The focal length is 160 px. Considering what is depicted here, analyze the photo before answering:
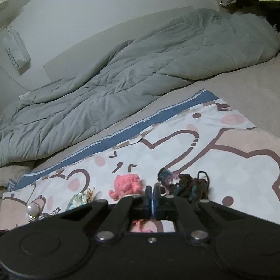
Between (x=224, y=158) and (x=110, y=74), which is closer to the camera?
(x=224, y=158)

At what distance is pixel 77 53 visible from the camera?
91.6 centimetres

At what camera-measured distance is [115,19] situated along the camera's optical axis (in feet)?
2.766

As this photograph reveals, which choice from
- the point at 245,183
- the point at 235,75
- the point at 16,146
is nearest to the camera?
the point at 245,183

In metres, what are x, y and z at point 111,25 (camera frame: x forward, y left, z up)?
(0.861, 0.204, 0.766)

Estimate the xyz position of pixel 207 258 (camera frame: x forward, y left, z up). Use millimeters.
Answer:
(39, -22, -39)

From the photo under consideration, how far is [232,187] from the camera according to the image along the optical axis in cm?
23.4

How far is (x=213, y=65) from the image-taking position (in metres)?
0.577

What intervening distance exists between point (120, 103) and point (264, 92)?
53.2cm

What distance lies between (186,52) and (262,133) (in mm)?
528

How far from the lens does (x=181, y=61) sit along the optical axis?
1.948 feet

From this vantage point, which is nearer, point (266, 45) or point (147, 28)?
point (266, 45)

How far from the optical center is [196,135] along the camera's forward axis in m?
0.368

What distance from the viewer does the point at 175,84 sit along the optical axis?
0.618 m

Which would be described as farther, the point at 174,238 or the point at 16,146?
the point at 16,146

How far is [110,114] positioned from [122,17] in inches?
29.54

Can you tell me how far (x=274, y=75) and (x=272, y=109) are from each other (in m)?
0.268

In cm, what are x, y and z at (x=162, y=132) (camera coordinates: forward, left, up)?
(42.5, -6.1, 2.1)

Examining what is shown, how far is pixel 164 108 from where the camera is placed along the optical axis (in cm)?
54.5

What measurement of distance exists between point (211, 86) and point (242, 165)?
0.396 m

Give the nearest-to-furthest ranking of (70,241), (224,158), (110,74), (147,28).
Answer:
(70,241) → (224,158) → (110,74) → (147,28)

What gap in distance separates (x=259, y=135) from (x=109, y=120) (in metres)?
0.520

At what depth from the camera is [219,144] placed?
307 mm
